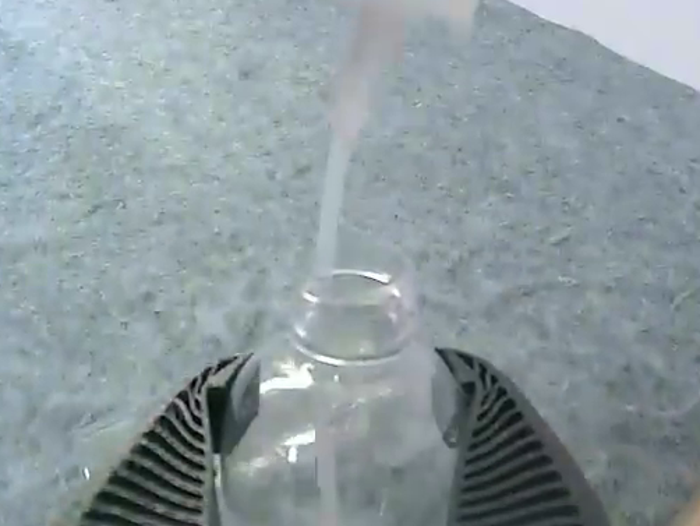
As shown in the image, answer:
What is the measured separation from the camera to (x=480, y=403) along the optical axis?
105 mm

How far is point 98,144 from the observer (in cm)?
32.0

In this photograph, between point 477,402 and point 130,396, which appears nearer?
point 477,402

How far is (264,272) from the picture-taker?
275mm

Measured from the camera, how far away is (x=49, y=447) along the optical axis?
233mm

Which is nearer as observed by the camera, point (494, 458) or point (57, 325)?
point (494, 458)

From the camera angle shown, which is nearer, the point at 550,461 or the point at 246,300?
the point at 550,461

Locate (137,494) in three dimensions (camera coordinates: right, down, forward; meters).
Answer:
(-0.028, 0.031, 0.087)

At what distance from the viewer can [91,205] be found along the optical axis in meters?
0.30

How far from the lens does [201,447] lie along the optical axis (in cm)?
9.6

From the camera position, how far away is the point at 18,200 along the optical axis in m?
0.30

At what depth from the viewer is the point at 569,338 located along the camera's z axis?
10.26 inches

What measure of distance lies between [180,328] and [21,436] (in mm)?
67

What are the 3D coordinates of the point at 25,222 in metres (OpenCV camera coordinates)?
(-0.148, -0.019, 0.293)

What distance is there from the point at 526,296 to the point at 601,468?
0.249ft
